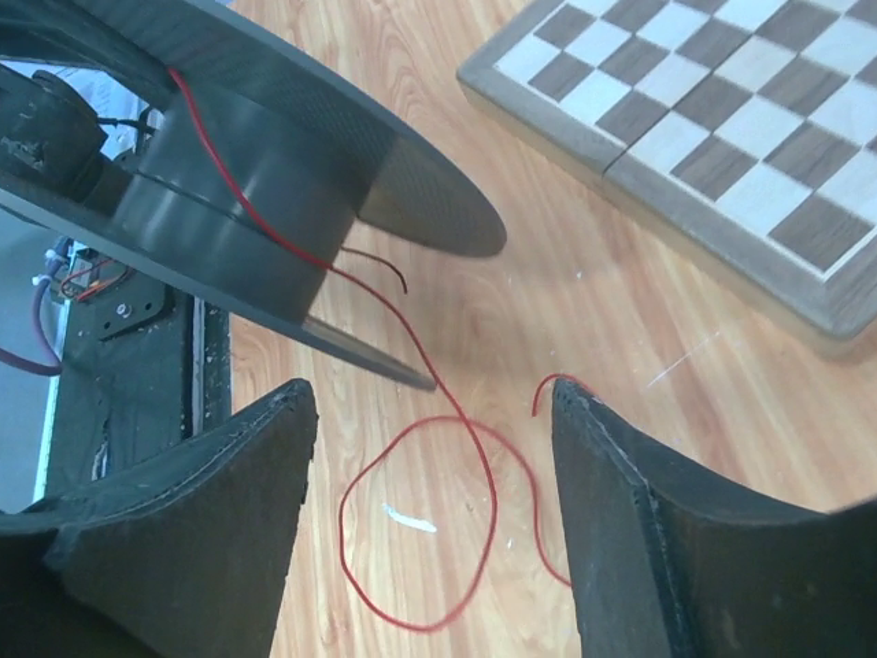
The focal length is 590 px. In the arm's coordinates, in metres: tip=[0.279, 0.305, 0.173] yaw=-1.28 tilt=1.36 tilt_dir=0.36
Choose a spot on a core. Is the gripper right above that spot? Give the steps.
Core: at (236, 178)
Going straight down, the gripper lands at: (550, 505)
Gap right in the picture ~ -0.064 m
Gap up in the picture ~ 0.080 m
Picture right, in the arm's axes = (cos(yaw), sin(yaw)) = (cos(-1.28), sin(-1.28)) = (0.287, -0.958)
Picture up, in the arm's axes = (-sin(yaw), cos(yaw)) = (0.958, 0.287)
Move = gap right * picture right + gap up * picture up = -0.064 * (0.287, -0.958) + 0.080 * (0.958, 0.287) = (0.058, 0.084) m
Target = tip + move = (0.279, 0.305) + (0.058, 0.084) = (0.337, 0.389) m
Distance to move = sqrt(0.058**2 + 0.084**2) = 0.102 m
Lined up (within 0.02 m)? 0.102 >= 0.02, so no
